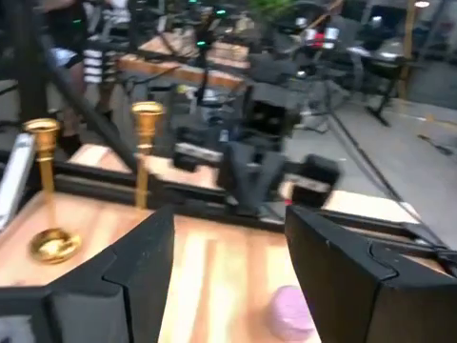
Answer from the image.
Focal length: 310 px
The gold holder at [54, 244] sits 405 millimeters from the gripper's fingertips.
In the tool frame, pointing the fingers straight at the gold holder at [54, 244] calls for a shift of 226 millimeters left and 196 millimeters down.
